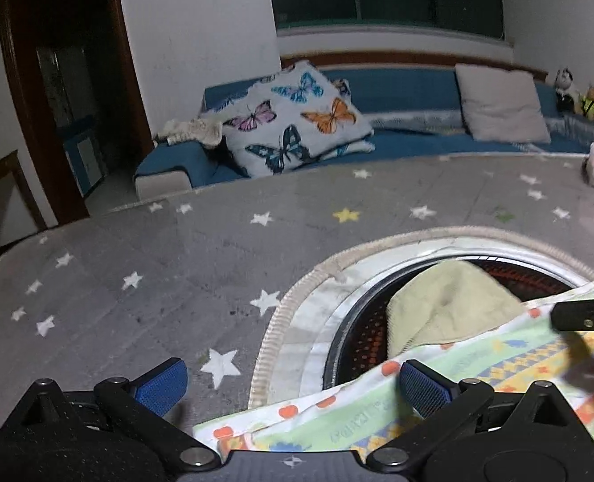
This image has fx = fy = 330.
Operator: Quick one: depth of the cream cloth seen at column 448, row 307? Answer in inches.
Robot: About 7.6 inches.
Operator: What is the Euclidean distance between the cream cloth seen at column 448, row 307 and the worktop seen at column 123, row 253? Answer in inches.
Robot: About 12.1 inches.
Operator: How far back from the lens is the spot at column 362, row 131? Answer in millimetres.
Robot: About 1391 millimetres.
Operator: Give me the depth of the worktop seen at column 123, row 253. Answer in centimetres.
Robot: About 31.7 centimetres.
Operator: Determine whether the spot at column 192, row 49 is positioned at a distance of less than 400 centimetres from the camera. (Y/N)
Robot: Y.
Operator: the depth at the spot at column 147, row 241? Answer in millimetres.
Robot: About 330 millimetres.
